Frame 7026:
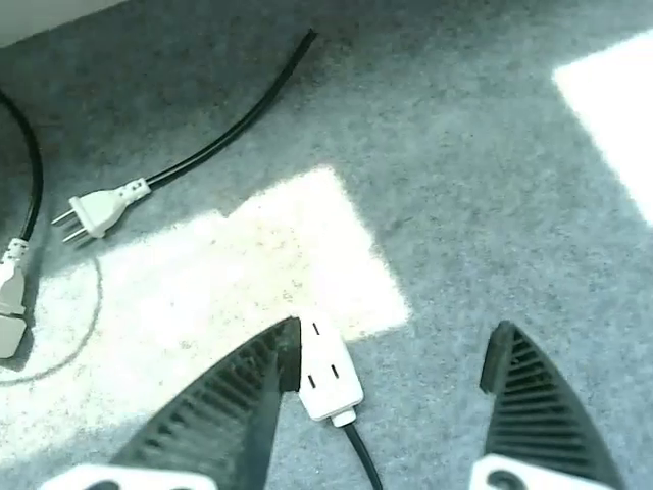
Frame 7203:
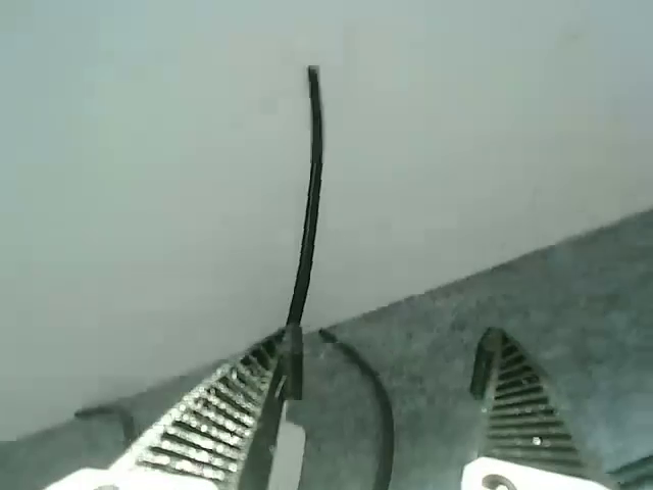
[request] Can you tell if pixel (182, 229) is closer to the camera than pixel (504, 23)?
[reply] no
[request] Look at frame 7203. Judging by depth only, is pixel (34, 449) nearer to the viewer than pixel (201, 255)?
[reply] no
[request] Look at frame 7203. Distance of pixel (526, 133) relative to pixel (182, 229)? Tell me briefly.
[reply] The estimated distance from pixel (526, 133) to pixel (182, 229) is 0.161 m.
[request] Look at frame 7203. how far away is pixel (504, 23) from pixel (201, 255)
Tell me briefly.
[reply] Measured in 3D, the distance from pixel (201, 255) to pixel (504, 23) is 0.165 m.
